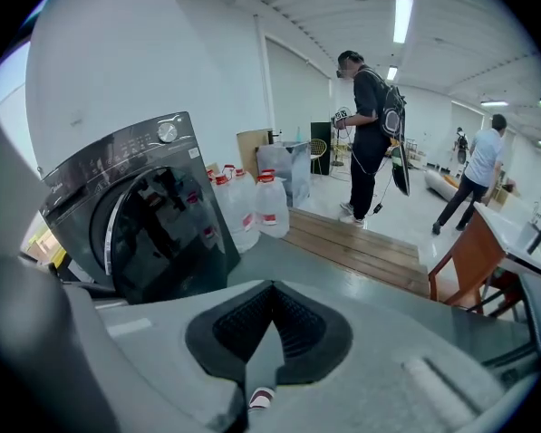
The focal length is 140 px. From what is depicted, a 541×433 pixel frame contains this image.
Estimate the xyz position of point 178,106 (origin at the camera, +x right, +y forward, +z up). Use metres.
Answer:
(-0.745, 0.796, 0.873)

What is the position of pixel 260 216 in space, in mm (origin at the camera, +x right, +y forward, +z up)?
(-72, 980, 3)

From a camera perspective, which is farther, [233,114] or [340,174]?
[340,174]

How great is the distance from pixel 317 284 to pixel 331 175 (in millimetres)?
2449

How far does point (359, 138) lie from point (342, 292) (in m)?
1.111

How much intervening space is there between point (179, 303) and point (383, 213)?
2005 mm

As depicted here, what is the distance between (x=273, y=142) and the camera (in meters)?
1.631

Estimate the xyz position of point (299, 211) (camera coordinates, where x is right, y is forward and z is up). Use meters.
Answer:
(0.322, 1.498, 0.055)

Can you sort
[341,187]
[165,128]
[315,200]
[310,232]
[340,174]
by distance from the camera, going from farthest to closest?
[340,174] > [341,187] > [315,200] > [310,232] > [165,128]

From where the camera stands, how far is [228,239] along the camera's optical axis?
70.4 cm

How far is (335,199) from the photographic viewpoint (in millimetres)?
1815

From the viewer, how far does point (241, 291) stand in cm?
9.2

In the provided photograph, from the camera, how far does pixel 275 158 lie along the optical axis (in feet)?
4.685

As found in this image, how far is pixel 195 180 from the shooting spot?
0.464 meters

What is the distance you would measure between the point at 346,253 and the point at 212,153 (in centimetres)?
144.3

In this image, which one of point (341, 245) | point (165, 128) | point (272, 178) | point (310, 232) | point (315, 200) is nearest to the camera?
point (165, 128)

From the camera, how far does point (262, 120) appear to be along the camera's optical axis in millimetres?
1510

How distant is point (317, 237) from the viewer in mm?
1065

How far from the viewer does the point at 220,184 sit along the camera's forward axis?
2.303 feet

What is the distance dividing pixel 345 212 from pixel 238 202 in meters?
1.376

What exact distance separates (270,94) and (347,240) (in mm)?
1927

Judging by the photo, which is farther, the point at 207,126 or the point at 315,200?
the point at 315,200

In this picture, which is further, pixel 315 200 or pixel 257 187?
pixel 315 200
